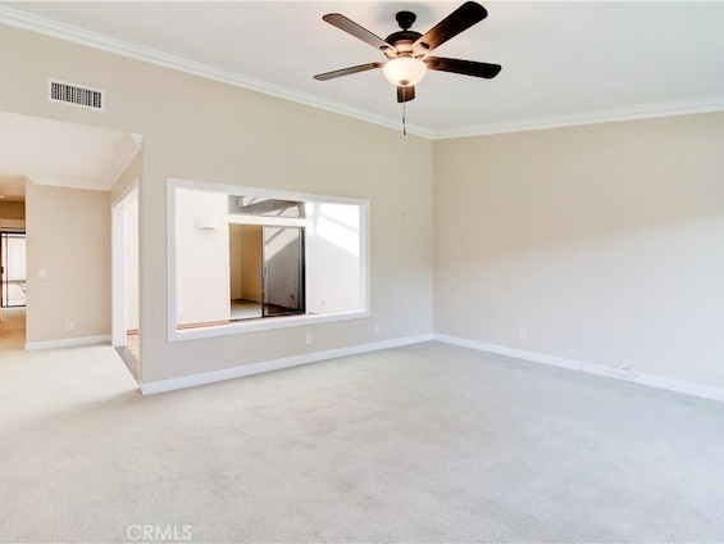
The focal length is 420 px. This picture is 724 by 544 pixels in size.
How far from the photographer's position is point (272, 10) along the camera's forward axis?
3010 millimetres

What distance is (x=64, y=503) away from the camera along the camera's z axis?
2269 mm

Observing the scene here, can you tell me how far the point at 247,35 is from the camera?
338 cm

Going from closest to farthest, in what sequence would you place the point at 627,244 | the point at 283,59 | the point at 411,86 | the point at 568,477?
1. the point at 568,477
2. the point at 411,86
3. the point at 283,59
4. the point at 627,244

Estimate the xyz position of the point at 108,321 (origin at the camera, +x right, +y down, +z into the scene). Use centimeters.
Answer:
(-394, 77, 657)

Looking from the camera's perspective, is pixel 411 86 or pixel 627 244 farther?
pixel 627 244

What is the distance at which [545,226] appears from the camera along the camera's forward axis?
5202 millimetres

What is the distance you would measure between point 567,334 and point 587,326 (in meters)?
0.26

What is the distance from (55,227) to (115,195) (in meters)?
1.22

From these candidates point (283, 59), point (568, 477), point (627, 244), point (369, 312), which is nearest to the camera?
point (568, 477)

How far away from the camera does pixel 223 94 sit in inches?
167

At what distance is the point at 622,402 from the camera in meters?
3.86

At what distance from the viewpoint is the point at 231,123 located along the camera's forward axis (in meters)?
4.32

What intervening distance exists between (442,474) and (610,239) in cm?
353

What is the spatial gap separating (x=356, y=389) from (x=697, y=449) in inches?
107

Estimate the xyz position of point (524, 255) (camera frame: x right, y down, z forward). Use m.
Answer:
(2.11, -0.21, 5.39)

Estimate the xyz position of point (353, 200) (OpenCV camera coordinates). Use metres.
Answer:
(-0.11, -0.92, 5.41)

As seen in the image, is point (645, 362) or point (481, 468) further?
point (645, 362)

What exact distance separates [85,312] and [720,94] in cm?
836

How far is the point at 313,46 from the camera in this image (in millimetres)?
3540

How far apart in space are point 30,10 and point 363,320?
170 inches

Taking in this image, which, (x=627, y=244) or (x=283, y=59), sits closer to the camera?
(x=283, y=59)

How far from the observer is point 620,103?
443 cm
